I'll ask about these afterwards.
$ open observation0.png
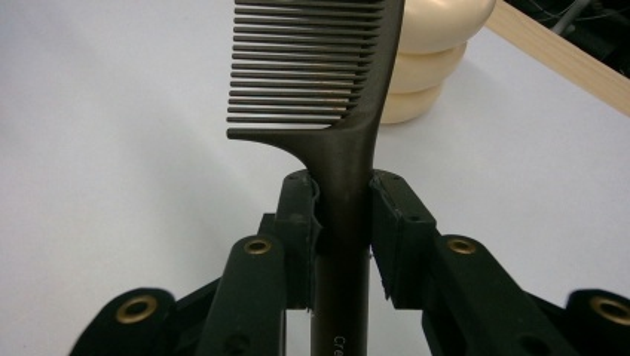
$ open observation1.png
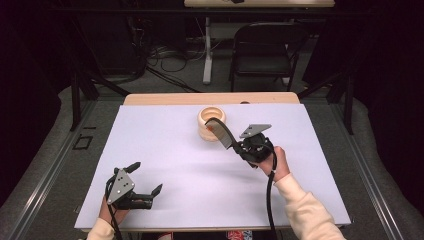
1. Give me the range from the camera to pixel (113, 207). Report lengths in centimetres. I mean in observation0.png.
About 19.4 centimeters.
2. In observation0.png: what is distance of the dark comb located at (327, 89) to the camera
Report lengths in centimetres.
About 9.5 centimeters.
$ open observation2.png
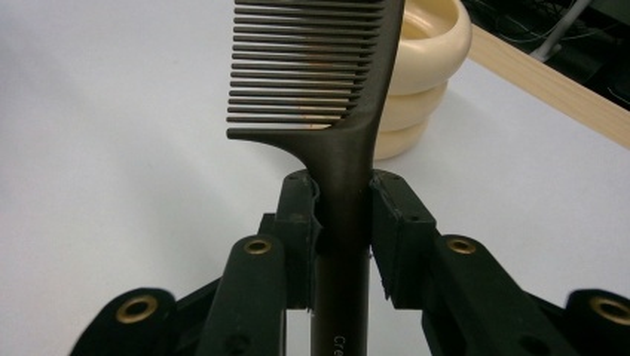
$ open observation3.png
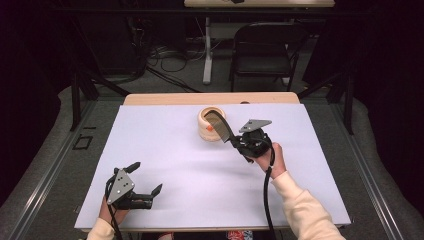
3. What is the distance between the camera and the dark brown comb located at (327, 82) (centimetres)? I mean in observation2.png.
About 9.4 centimeters.
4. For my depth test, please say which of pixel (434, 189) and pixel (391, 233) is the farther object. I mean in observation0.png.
Pixel (434, 189).
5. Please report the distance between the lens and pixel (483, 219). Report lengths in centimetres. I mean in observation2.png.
About 22.6 centimeters.
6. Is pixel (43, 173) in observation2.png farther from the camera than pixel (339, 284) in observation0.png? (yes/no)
Yes.
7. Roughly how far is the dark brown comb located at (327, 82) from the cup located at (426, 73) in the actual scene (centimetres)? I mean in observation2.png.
About 10.3 centimeters.
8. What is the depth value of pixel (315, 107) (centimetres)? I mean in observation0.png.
About 9.5 centimeters.
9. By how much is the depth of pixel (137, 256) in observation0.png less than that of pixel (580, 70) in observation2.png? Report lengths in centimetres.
119.9 centimeters.
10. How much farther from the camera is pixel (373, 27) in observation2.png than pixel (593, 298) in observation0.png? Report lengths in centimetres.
3.3 centimeters.
